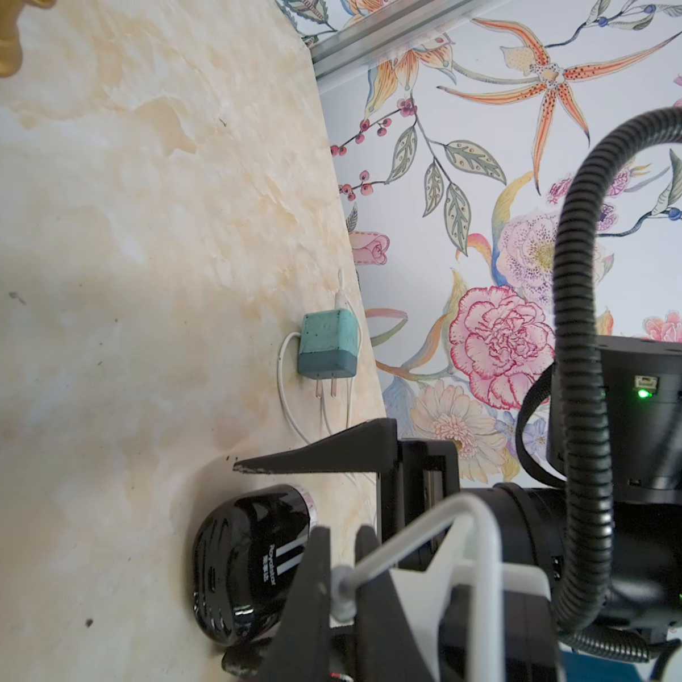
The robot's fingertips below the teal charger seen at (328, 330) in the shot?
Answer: Yes.
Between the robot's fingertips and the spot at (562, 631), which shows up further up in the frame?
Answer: In the frame, the robot's fingertips appear further up.
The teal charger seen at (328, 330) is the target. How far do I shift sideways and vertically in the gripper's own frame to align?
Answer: To line the gripper up with the teal charger seen at (328, 330) in its own frame, it should move 12 mm to the left and 42 mm down.
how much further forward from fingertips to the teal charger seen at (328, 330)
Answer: The teal charger seen at (328, 330): 198 mm.
